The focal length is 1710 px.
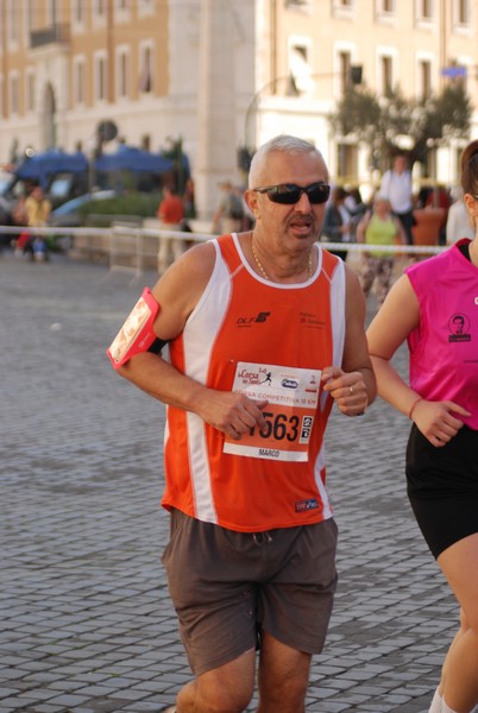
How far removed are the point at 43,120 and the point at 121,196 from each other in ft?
120

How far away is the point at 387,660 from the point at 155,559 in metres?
1.89

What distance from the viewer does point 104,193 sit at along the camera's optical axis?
42.5 metres

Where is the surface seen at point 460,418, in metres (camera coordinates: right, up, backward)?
(0.56, -0.16, -4.30)

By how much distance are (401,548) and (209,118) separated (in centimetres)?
2881

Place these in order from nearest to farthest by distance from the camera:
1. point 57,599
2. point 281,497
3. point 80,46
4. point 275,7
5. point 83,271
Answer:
point 281,497, point 57,599, point 83,271, point 275,7, point 80,46

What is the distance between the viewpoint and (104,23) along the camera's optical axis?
229ft

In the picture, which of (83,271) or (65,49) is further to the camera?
(65,49)

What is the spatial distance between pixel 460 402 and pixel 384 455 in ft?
19.8

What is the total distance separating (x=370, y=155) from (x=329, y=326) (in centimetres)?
5694

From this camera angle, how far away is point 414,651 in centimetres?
571

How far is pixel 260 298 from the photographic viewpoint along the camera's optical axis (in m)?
4.05

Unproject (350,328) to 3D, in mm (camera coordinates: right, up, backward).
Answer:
(273, 69, -4215)

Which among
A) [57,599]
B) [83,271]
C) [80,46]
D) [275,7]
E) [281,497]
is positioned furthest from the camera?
[80,46]

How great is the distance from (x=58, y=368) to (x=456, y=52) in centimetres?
5662

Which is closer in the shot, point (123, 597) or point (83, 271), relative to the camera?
point (123, 597)

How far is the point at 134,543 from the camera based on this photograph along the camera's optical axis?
7.62 metres

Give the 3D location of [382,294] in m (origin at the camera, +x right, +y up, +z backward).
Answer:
(1.78, 0.77, -21.25)

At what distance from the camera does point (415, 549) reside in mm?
7551

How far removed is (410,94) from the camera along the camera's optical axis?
66312 millimetres

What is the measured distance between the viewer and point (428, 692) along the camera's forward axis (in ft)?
17.1

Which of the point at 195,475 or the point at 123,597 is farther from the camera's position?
the point at 123,597

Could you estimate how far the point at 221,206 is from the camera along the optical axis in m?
30.7
